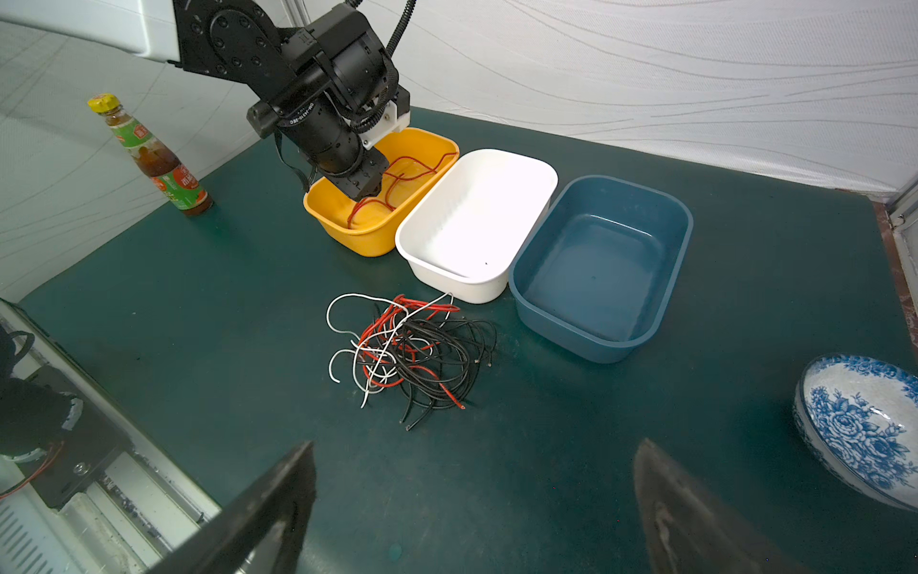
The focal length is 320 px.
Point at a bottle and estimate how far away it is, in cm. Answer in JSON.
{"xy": [158, 162], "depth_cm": 52.2}
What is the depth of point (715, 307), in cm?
39.8
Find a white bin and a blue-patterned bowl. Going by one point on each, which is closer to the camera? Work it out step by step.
White bin: at (460, 237), depth ≈ 50.2 cm
Blue-patterned bowl: at (856, 397), depth ≈ 30.3 cm
Comparison: 30.3 < 50.2
Closer to the camera: blue-patterned bowl
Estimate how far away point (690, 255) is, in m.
0.45
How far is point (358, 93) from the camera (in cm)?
31.5
